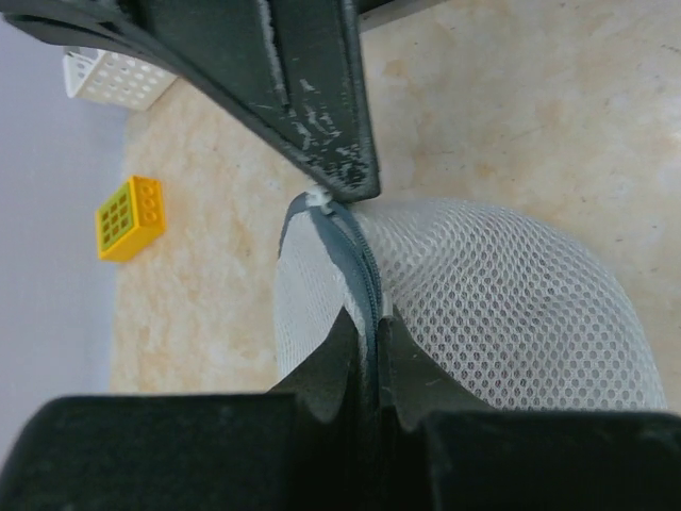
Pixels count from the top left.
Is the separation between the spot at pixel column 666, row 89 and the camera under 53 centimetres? yes
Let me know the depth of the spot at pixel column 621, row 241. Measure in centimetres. around 22.9 centimetres
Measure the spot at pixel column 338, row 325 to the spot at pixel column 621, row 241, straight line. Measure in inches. around 7.2 inches
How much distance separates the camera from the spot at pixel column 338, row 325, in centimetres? around 12.4 centimetres
